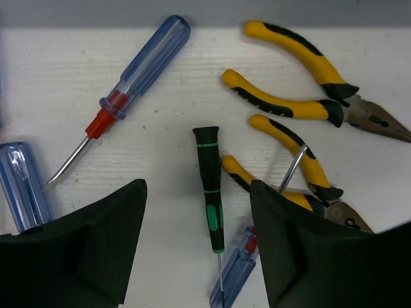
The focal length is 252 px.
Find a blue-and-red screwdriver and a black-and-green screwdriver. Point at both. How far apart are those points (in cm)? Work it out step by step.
Blue-and-red screwdriver: pixel (138, 71), depth ≈ 16.9 cm
Black-and-green screwdriver: pixel (211, 193), depth ≈ 18.6 cm
Offset across the image ≈ 9.9 cm
Depth offset = 18.6 - 16.9 = 1.7 cm
Total distance = √(offset across the image² + depth offset²) = √(9.9² + 1.7²) = 10.0 cm
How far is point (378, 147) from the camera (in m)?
0.20
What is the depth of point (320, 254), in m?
0.06
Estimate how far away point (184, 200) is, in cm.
20.3
